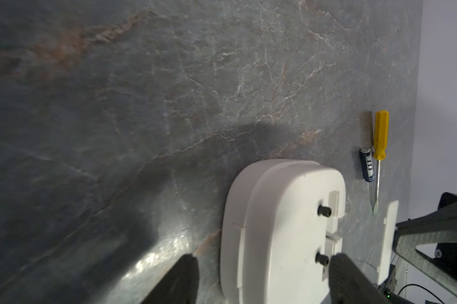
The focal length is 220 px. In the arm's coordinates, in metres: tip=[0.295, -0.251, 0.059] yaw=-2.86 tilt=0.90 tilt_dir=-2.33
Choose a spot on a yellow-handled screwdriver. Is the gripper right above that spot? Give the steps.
Yellow-handled screwdriver: pixel (382, 116)
Spot straight below the gripper: (206, 234)
Gap right in the image ≈ 0.270 m
Gap up in the image ≈ 0.069 m
Image right, in the arm's axes = (cos(yaw), sin(yaw)) = (cos(-2.86), sin(-2.86)) = (-0.961, -0.278)
Image up, in the arm's axes = (-sin(yaw), cos(yaw)) = (0.278, -0.961)
Move = gap right × image right + gap up × image up = 0.270 × (-0.961, -0.278) + 0.069 × (0.278, -0.961) = (-0.240, -0.141) m
Target = tip + move = (0.295, -0.251) + (-0.240, -0.141) = (0.055, -0.392) m
Distance to move = √((-0.240)² + (-0.141)²) = 0.278 m
Lined up (within 0.02 m)? 0.278 ≥ 0.02, so no
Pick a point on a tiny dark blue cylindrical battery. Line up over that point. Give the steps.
Tiny dark blue cylindrical battery: pixel (365, 151)
Spot straight below the gripper: (206, 234)
Gap right in the image ≈ 0.233 m
Gap up in the image ≈ 0.026 m
Image right, in the arm's axes = (cos(yaw), sin(yaw)) = (cos(-2.86), sin(-2.86)) = (-0.961, -0.278)
Image up, in the arm's axes = (-sin(yaw), cos(yaw)) = (0.278, -0.961)
Move = gap right × image right + gap up × image up = 0.233 × (-0.961, -0.278) + 0.026 × (0.278, -0.961) = (-0.217, -0.090) m
Target = tip + move = (0.295, -0.251) + (-0.217, -0.090) = (0.078, -0.341) m
Distance to move = √((-0.217)² + (-0.090)²) = 0.235 m
Lined up to begin with (within 0.02 m)? 0.235 ≥ 0.02, so no
